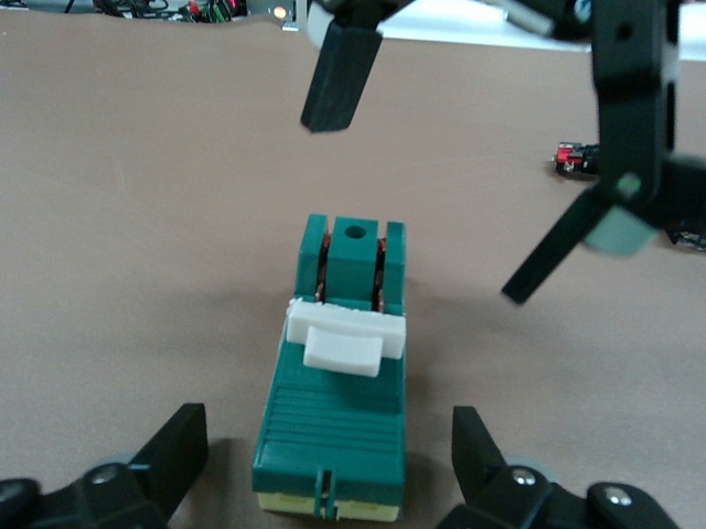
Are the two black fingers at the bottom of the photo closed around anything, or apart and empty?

They are apart and not holding anything.

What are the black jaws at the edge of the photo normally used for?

Gripping and picking up objects

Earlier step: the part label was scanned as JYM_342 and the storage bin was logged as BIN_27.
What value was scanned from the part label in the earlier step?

The part label was scanned as JYM_342.

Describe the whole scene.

A teal plastic part with a white piece across it and a pale yellow base sits on a plain brownish-grey surface. Black gripper fingers reach in from the bottom corners, and more black mechanical parts hang in from the top. Some small electronic-looking parts and wires are visible near the edges.

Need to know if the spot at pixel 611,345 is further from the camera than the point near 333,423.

yes

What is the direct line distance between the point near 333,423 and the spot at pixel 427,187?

The direct distance between the point near 333,423 and the spot at pixel 427,187 works out to 20.6 cm.

